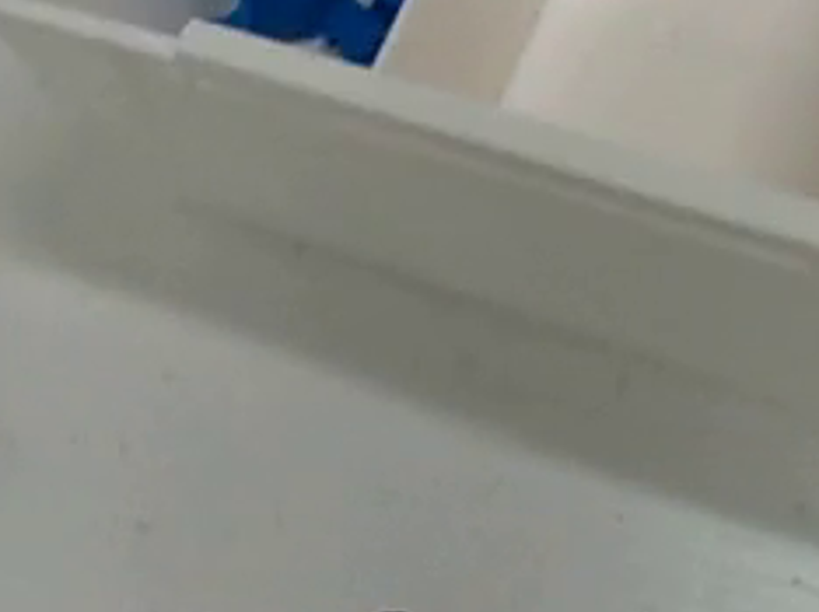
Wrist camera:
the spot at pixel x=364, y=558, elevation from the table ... 0.0 inches
